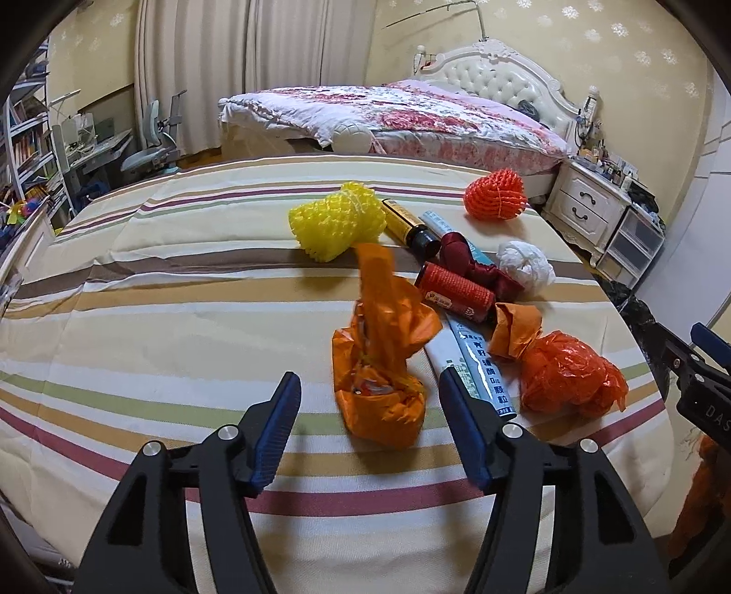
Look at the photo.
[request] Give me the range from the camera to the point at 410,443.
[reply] 0.117 m
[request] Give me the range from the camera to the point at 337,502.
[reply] 0.102 m
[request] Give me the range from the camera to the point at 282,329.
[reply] 0.164 m
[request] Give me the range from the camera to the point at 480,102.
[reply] 1.521 m
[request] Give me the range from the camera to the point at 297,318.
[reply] 0.171 m
